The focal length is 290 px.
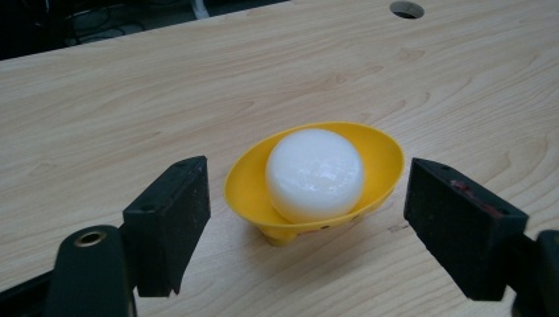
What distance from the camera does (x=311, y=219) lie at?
0.178m

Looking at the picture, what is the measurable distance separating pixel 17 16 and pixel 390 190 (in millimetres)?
1512

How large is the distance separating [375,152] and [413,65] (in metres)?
0.189

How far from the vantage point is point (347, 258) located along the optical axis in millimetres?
214

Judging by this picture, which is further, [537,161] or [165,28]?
[165,28]

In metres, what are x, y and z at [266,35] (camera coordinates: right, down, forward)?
(-0.015, -0.160, 0.370)

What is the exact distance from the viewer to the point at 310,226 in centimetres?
17.0

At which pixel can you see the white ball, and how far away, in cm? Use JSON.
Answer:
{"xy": [315, 173], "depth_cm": 18.0}

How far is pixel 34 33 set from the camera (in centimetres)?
116.2

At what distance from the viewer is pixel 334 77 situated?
32.8 cm

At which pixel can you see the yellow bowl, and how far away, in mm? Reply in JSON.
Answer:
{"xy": [380, 159], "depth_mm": 214}

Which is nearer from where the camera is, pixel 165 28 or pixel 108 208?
pixel 108 208

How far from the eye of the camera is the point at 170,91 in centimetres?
30.8

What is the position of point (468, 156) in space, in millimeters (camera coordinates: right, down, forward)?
(181, -1, 270)

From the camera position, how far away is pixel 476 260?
6.9 centimetres

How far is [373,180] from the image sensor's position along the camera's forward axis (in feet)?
0.675

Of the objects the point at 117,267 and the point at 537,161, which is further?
the point at 537,161

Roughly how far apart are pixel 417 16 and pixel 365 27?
9.2 centimetres

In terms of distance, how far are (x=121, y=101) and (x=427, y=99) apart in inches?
12.94
